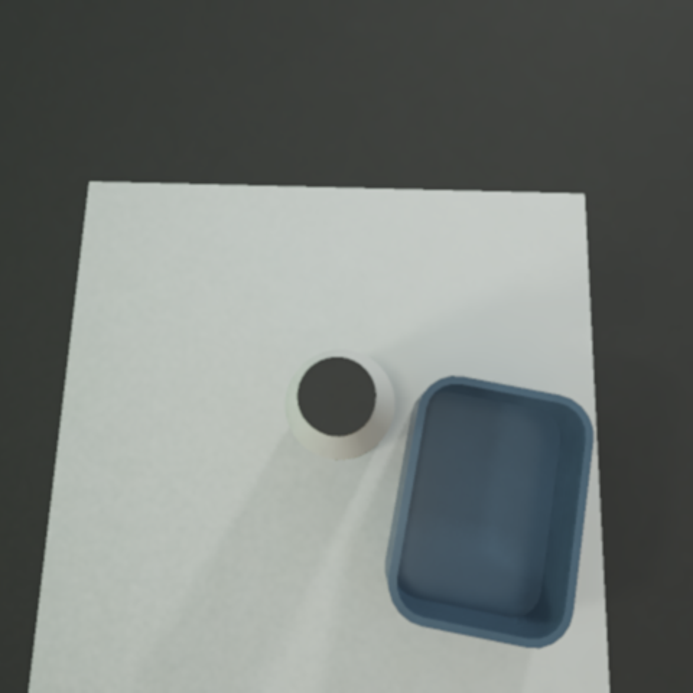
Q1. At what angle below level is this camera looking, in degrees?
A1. 79

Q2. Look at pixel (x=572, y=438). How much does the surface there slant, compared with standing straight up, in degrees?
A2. 0

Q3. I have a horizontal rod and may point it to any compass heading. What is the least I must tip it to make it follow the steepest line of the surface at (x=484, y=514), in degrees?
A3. 0

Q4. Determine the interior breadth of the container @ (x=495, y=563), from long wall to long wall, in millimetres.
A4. 79

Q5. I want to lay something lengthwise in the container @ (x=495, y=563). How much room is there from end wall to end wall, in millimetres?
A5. 110

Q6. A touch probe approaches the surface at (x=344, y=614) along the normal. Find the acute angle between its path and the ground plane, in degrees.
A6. 90

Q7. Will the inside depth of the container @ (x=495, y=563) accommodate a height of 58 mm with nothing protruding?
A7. no

